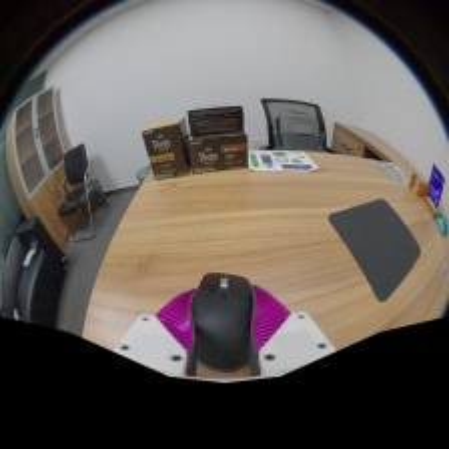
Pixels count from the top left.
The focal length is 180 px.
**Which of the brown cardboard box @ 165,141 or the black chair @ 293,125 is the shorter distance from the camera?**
the brown cardboard box

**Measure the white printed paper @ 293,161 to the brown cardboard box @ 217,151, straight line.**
roughly 229 millimetres

